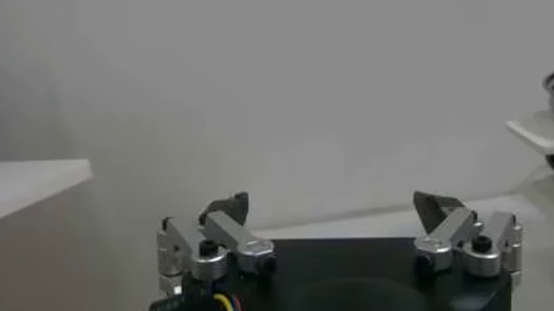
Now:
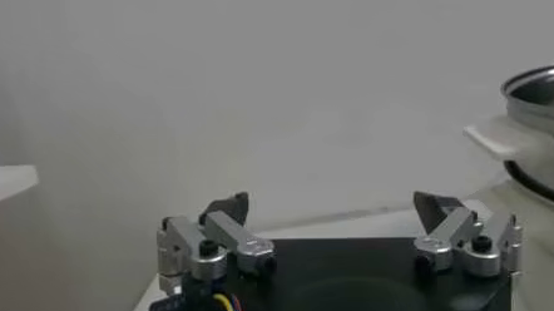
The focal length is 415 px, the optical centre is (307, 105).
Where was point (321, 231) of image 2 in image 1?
[356, 226]
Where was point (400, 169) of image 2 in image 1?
[435, 166]
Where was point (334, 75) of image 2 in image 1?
[368, 72]
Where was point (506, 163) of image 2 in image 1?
[548, 158]
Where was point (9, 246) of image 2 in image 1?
[58, 237]
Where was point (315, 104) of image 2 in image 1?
[349, 101]
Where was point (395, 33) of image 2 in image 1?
[430, 29]
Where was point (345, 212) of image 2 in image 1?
[379, 208]
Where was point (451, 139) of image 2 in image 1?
[487, 136]
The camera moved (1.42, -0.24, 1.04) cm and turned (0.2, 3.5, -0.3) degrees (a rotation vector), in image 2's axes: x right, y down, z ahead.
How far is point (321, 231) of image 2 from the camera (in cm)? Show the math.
In image 1: (356, 226)
Lens distortion: small
With the camera's turn undone = (356, 226) rotated by (-0.2, -3.5, 0.3) degrees = (330, 227)
Disparity in x = 330 − 321 = 9 px, too small to triangulate
Depth by eye ≈ 63.6 cm
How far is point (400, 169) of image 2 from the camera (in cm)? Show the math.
In image 1: (435, 166)
Lens distortion: small
With the camera's turn undone = (435, 166) rotated by (-0.2, -3.5, 0.3) degrees = (407, 167)
Disparity in x = 407 − 400 = 7 px, too small to triangulate
Depth by eye ≈ 66.0 cm
